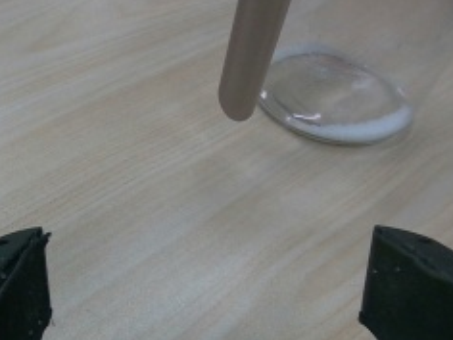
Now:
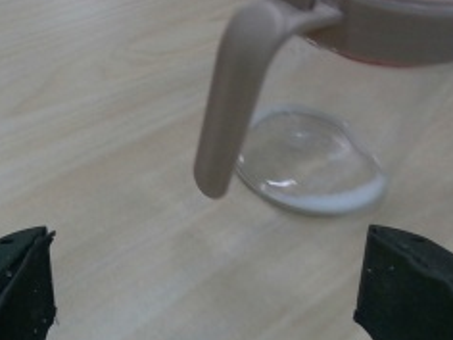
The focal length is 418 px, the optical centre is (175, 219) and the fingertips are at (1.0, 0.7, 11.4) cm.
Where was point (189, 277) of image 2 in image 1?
[213, 200]
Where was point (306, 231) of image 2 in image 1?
[331, 159]
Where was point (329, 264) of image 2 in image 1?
[355, 190]
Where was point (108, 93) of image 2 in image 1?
[127, 29]
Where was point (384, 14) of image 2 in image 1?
out of view
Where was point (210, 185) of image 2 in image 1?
[235, 109]
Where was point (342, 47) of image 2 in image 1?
out of view
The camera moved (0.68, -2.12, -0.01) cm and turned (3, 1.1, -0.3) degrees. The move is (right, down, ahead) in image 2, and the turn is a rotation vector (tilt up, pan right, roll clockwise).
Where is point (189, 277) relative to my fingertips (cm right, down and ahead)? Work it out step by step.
Same point in image 1: (213, 200)
Lens distortion: small
With the camera's turn undone = (213, 200) rotated by (-3, -1.1, 0.3) degrees = (205, 222)
Disparity in y = 222 - 277 = -55 px
Pixels from centre = 222 - 219 = 3 px
Depth = (focal length * move down - pixels from centre * move ahead) / disparity = (418 * (-2.12) - 3 * (-0.01)) / (-55) = (-886.16 - (-0.03)) / (-55) = -886.13 / (-55) = 16.1 cm
Right of the camera = (x - centre x) * depth / focal length = (189 - 175) * 16.1 / 418 = 0.5 cm
Down from the camera = (y - centre y) * depth / focal length = (277 - 219) * 16.1 / 418 = 2.2 cm
From the fingertips = (right, down, depth) - fingertips = (0.5, 2.2, 16.1) - (1.0, 0.7, 11.4) = (-0.5, 1.5, 4.7) cm
Between the fingers? no
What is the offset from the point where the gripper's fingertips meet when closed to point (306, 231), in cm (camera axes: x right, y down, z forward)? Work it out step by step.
Same point in image 1: (331, 159)
Lens distortion: small
With the camera's turn undone = (331, 159) rotated by (-3, -1.1, 0.3) degrees = (321, 182)
Disparity in y = 182 - 231 = -49 px
Pixels from centre = 182 - 219 = -37 px
Depth = (focal length * move down - pixels from centre * move ahead) / disparity = (418 * (-2.12) - (-37) * (-0.01)) / (-49) = (-886.16 - 0.37) / (-49) = -886.53 / (-49) = 18.1 cm
Right of the camera = (x - centre x) * depth / focal length = (306 - 175) * 18.1 / 418 = 5.7 cm
Down from the camera = (y - centre y) * depth / focal length = (231 - 219) * 18.1 / 418 = 0.5 cm
From the fingertips = (right, down, depth) - fingertips = (5.7, 0.5, 18.1) - (1.0, 0.7, 11.4) = (4.7, -0.2, 6.7) cm
Between the fingers? no
